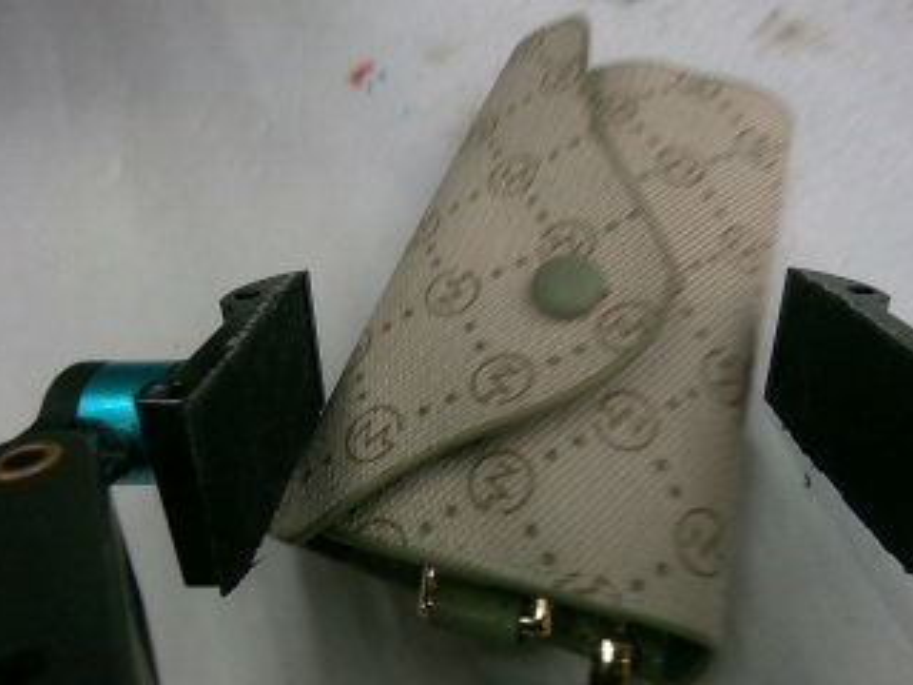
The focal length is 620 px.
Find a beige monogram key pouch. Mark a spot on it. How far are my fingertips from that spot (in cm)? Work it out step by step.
Where the fingertips would meet: pixel (544, 378), depth: about 11.2 cm
Beige monogram key pouch: pixel (563, 386), depth: about 7.9 cm
Forward = object depth - fingertip depth = 7.9 - 11.2 = -3.3 cm
Right of the fingertips: about 0.0 cm
Down from the fingertips: about -0.1 cm
Total distance = sqrt(forward^2 + right^2 + down^2) = sqrt((-3.3)^2 + 0.0^2 + (-0.1)^2) = 3.3 cm
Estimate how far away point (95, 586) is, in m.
0.050
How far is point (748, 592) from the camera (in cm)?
9.5
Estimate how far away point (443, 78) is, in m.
0.162
